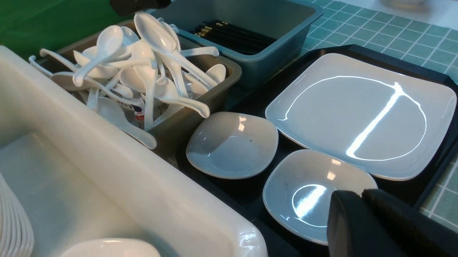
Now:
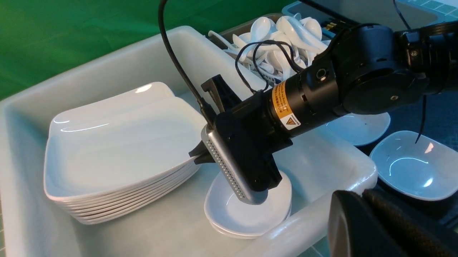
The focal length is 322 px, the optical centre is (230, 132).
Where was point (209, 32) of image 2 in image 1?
[41, 51]
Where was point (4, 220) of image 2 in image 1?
out of view
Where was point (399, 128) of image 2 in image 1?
[295, 145]
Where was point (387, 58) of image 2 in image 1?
moved
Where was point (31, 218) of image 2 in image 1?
out of view
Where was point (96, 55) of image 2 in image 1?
out of view
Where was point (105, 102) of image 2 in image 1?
out of view
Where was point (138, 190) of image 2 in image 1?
out of view
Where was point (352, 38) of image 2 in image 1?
moved
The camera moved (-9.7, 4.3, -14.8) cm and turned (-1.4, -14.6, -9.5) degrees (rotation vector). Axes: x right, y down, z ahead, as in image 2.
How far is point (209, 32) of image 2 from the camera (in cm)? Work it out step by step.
In image 1: (41, 51)
Lens distortion: small
With the camera's turn undone = (41, 51) rotated by (1.4, 14.6, 9.5) degrees = (152, 30)
Parallax in x = 152 − 209 = -57 px
Pixels from centre = 152 − 230 = -78 px
Depth = (focal length × move right − pixels from centre × move ahead) ÷ parallax = (322 × (-9.7) − (-78) × (-14.8)) ÷ (-57) = (-3123.4 − 1154.4) ÷ (-57) = -4277.8 ÷ (-57) = 75.0 cm
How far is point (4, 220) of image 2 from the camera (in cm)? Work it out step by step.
In image 1: out of view, so can't triangulate
Estimated depth ≈ 40.7 cm
